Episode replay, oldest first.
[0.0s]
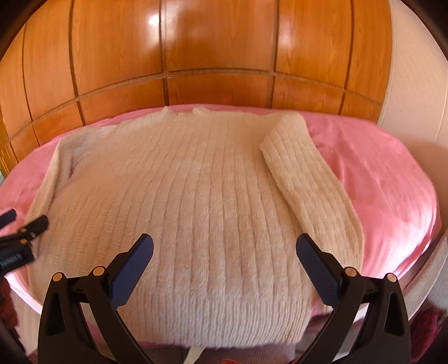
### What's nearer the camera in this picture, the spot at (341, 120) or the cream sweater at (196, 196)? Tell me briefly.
The cream sweater at (196, 196) is closer.

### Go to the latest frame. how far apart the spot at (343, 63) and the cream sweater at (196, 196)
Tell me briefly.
~77.7 cm

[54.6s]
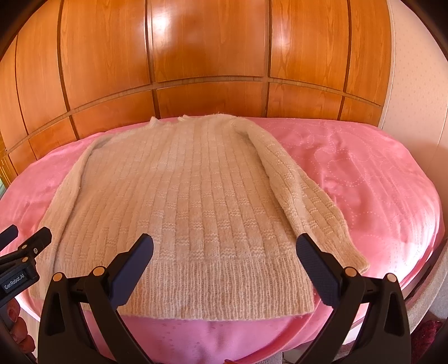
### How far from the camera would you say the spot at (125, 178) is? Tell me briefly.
Maybe 31.7 cm.

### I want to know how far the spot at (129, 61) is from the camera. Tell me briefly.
It's about 37.3 cm away.

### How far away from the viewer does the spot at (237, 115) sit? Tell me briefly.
58.0 cm or so.

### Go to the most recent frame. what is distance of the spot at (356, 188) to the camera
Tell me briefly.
29.8 cm.

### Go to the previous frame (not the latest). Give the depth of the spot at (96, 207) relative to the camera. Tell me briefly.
Depth: 20.6 cm.

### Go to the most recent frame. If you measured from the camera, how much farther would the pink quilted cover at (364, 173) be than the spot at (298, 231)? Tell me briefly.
Looks like 11.5 cm.

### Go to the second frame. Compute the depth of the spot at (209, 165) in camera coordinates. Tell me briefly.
The spot at (209, 165) sits about 33.7 cm away.

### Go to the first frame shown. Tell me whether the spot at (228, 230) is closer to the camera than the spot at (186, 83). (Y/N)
Y

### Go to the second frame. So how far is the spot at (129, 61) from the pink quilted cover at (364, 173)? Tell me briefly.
Roughly 74.2 cm.

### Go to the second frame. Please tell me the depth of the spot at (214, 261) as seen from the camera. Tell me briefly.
Looks like 21.0 cm.

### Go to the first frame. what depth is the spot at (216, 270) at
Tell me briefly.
Depth: 16.4 cm.

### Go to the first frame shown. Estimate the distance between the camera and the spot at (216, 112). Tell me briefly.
About 43.3 cm from the camera.

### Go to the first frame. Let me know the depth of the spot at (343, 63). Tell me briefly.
It's 44.6 cm away.

